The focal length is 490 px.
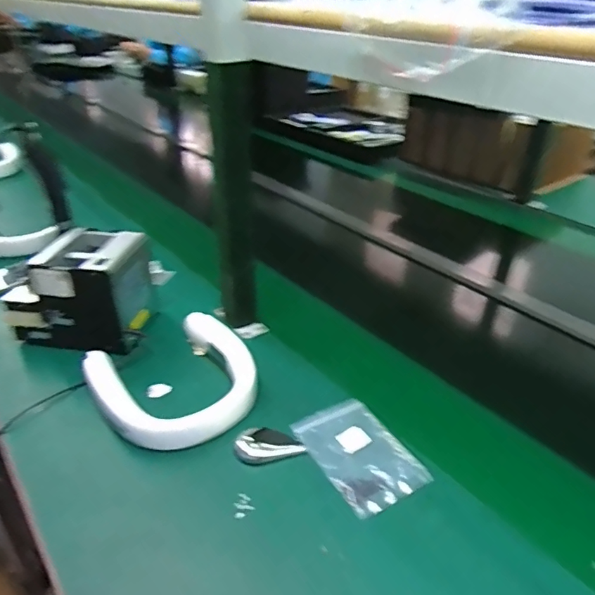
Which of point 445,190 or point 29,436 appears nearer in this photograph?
point 29,436

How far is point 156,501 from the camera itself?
1.823 ft

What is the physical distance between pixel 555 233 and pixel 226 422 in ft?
4.433

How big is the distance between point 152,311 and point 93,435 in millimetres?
235

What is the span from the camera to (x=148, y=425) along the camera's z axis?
0.584m

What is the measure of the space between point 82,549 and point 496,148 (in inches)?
53.00

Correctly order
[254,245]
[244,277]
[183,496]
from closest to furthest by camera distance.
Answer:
[183,496]
[244,277]
[254,245]

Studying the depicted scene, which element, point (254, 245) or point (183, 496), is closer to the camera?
point (183, 496)

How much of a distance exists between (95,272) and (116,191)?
0.628 m

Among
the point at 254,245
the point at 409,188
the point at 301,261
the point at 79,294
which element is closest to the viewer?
the point at 79,294

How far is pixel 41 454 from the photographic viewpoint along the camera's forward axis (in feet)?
1.923

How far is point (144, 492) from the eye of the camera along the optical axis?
563 mm

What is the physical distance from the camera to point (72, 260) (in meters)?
0.694

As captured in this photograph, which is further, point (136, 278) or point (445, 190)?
point (445, 190)

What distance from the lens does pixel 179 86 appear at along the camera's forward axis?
101.56 inches

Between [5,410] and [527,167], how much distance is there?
125.9 cm

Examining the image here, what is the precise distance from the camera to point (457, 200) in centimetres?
152.9

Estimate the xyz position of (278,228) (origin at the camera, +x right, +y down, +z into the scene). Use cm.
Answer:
(-8.5, -31.4, 223.5)

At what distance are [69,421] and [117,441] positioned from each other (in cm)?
7.1

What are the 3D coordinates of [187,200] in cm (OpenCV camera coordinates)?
(-35.8, -31.5, 159.2)

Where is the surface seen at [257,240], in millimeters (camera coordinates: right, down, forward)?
(-184, -261, 2228)

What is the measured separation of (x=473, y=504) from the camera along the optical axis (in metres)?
0.553

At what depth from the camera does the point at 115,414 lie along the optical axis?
59.3 centimetres
